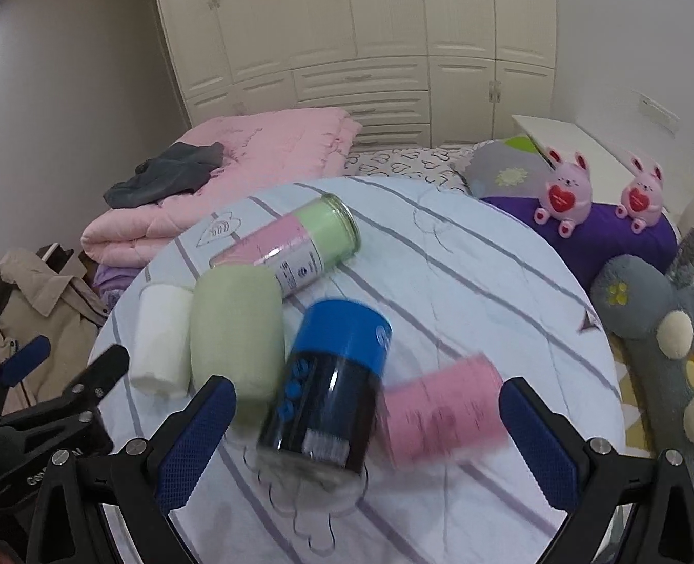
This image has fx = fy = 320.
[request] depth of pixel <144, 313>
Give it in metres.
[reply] approximately 0.235 m
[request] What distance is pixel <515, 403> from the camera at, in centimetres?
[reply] approximately 9.0 cm
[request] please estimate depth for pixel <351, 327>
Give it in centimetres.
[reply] approximately 19.6 cm
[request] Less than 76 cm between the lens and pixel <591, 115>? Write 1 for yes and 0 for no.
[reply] 0
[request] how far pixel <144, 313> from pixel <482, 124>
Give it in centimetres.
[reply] approximately 200.8 cm
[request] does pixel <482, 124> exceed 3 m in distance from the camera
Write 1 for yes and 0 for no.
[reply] 0
